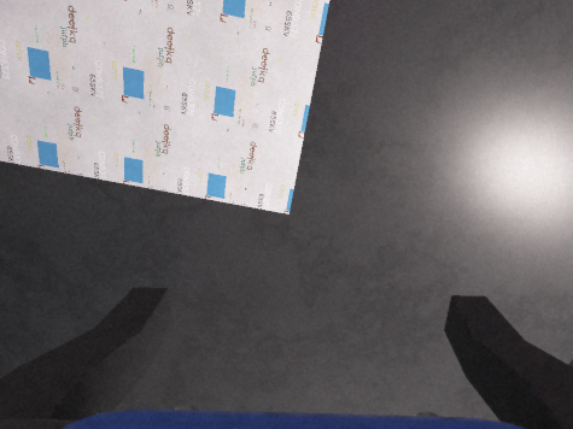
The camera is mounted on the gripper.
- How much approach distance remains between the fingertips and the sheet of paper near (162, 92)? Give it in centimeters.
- ~25.3 cm.
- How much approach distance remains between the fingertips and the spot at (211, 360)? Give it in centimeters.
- ~25.2 cm.
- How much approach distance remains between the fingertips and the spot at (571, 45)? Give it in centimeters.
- ~25.6 cm.
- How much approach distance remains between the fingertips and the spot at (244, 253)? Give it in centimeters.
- ~25.3 cm.
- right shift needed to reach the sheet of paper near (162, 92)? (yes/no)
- No.
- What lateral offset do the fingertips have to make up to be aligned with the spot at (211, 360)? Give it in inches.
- 4.7 in to the left.
